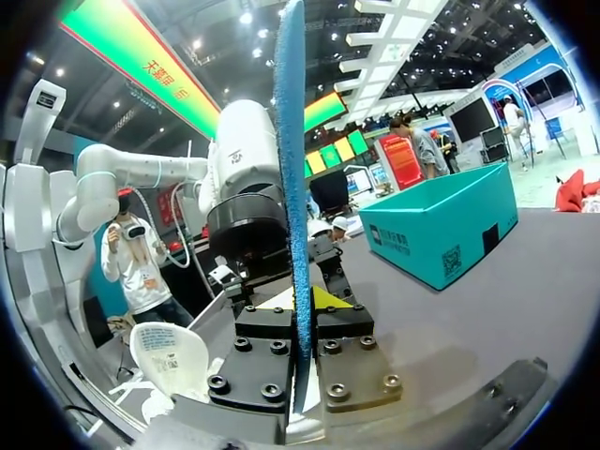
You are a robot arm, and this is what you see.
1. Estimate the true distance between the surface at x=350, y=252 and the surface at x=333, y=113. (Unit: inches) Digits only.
301.1
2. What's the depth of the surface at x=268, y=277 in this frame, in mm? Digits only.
203
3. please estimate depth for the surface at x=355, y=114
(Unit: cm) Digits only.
741.1
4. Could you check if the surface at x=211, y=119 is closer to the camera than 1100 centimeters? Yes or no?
yes
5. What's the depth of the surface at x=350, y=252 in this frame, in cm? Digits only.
69.4
